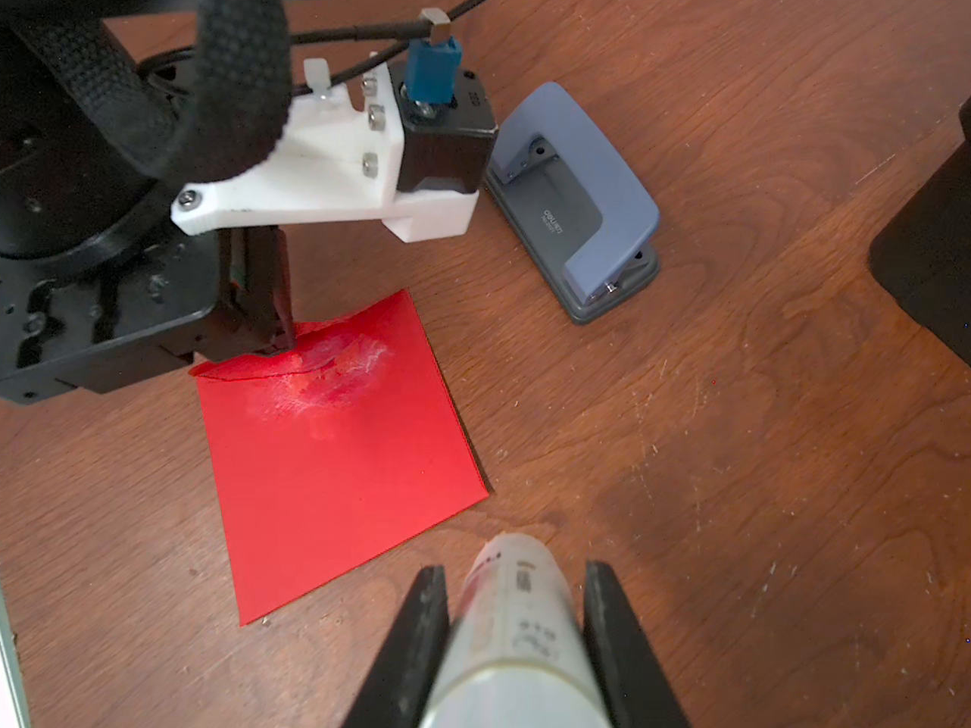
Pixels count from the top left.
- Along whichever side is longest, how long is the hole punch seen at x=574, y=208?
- 109 millimeters
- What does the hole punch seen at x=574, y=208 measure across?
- 69 millimeters
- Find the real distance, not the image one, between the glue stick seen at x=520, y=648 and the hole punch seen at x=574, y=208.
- 233 millimeters
